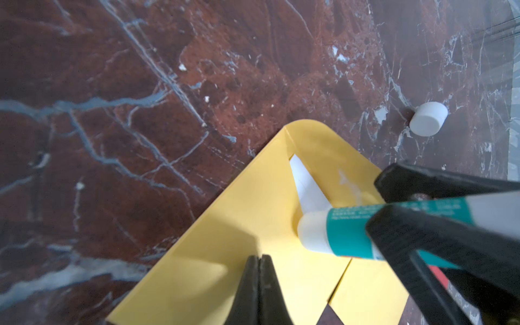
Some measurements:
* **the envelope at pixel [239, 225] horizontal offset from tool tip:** left 1.0 cm
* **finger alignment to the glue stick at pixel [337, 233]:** right 3.8 cm, up 1.9 cm
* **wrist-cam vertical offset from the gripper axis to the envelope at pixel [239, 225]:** up 1.9 cm
